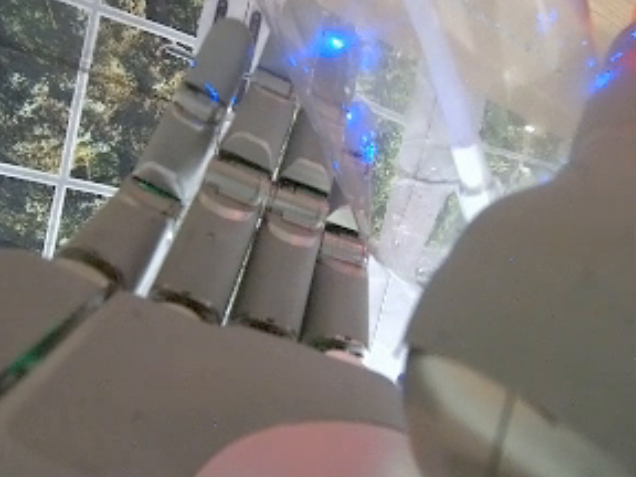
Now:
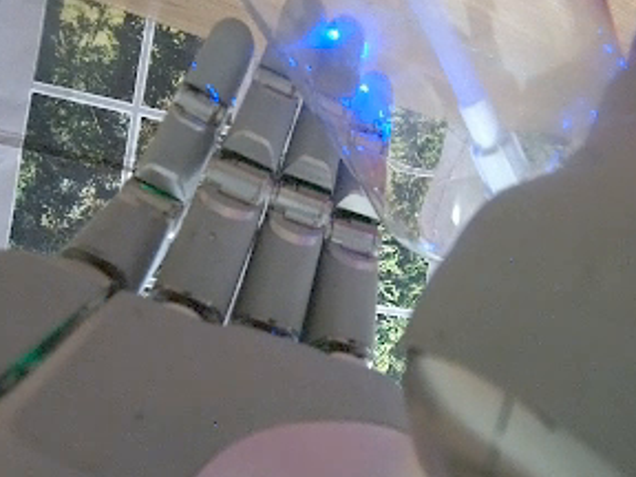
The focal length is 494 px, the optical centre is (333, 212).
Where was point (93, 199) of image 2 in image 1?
[46, 98]
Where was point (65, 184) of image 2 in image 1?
[15, 79]
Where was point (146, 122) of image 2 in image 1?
[107, 22]
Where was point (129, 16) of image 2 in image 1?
out of view
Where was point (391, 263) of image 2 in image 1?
hidden
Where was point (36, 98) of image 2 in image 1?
out of view
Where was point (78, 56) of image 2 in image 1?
out of view
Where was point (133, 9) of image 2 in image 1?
out of view
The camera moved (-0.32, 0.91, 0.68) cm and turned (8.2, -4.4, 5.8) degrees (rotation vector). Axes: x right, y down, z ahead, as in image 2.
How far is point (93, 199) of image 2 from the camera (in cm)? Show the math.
Match in image 1: (46, 98)
Lens distortion: small, but non-square pixels can throw off triangulation
Depth ≈ 60.1 cm
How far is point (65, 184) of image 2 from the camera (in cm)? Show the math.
Match in image 1: (15, 79)
Lens distortion: small, but non-square pixels can throw off triangulation
Depth ≈ 59.0 cm
